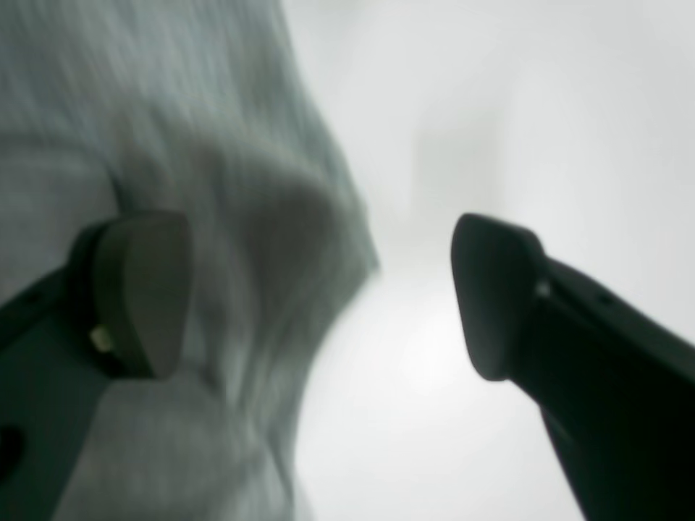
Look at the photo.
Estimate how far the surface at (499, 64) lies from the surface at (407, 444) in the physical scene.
18.9 cm
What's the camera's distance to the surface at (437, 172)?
19.2 cm
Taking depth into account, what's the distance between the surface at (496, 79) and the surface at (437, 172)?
5.5 cm
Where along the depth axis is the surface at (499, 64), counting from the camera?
19.8 cm
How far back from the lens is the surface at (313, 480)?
18.2 cm
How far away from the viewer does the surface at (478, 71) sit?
19.5 cm
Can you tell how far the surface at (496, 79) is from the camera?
19.8 cm
